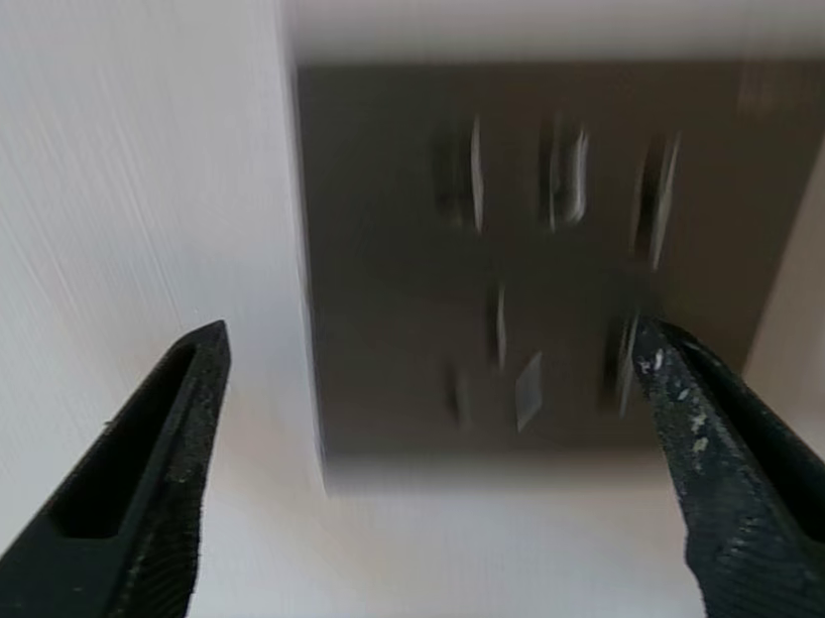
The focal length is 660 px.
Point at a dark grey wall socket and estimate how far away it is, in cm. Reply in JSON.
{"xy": [544, 198], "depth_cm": 12.7}
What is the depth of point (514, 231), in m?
0.131
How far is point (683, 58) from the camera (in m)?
0.113
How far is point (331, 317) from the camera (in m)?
0.141
